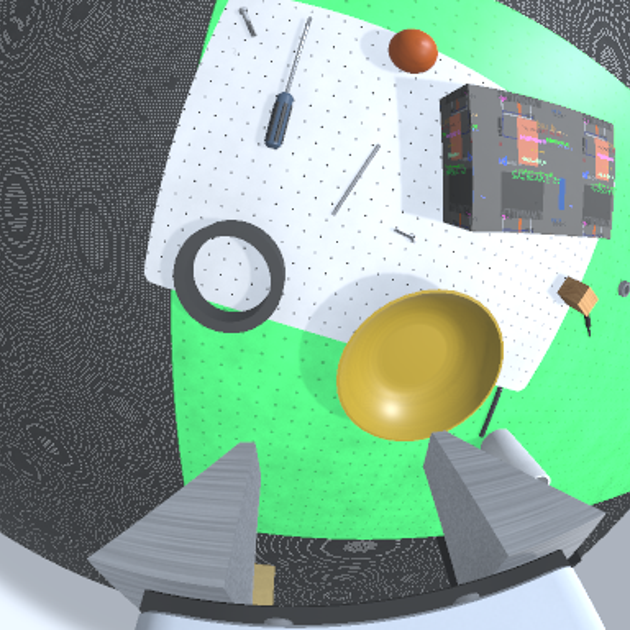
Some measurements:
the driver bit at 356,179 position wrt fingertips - 3.3 cm right, 8.9 cm up, 21.1 cm forward
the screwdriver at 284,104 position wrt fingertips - 2.7 cm left, 15.1 cm up, 19.8 cm forward
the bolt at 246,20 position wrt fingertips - 6.1 cm left, 24.0 cm up, 20.4 cm forward
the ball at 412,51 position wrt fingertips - 7.1 cm right, 19.5 cm up, 17.2 cm forward
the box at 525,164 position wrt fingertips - 16.0 cm right, 11.1 cm up, 15.3 cm forward
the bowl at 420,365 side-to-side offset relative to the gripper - 10.8 cm right
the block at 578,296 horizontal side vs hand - Right
